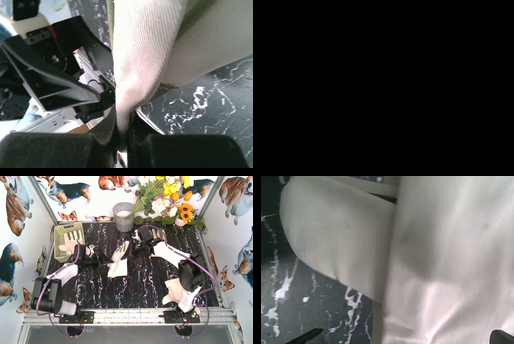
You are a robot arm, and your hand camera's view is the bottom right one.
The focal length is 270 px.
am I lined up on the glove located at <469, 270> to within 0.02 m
No.

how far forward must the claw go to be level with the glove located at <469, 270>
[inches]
1 in forward.

